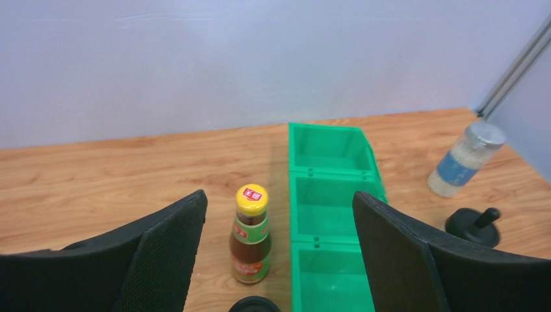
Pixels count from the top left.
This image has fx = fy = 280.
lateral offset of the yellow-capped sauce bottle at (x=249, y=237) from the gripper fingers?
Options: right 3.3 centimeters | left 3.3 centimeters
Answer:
left 3.3 centimeters
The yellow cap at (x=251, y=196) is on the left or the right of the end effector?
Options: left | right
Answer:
left
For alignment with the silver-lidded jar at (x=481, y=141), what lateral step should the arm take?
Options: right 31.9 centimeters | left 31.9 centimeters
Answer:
right 31.9 centimeters
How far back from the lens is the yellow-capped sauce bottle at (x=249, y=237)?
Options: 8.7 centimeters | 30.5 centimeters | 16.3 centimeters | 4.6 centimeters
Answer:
30.5 centimeters
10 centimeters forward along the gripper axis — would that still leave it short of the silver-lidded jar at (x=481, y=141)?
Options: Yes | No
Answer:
Yes
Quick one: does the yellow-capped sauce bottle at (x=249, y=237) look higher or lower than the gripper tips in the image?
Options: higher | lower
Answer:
lower
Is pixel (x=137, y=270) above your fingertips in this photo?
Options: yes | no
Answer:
no
